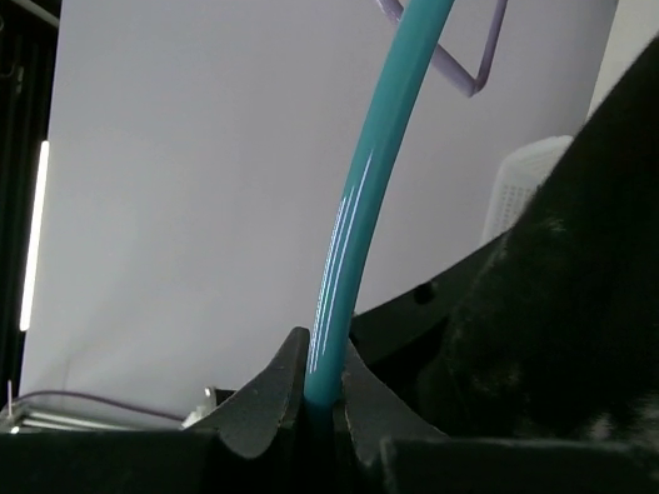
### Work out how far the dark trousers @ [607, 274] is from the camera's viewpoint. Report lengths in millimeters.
123 millimeters

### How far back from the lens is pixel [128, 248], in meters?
0.927 meters

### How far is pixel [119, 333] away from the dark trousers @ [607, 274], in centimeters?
97.4 centimeters

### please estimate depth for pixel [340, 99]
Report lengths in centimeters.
89.4 centimeters

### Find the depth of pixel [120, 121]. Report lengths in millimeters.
892 millimeters

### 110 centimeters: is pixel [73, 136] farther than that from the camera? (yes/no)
no

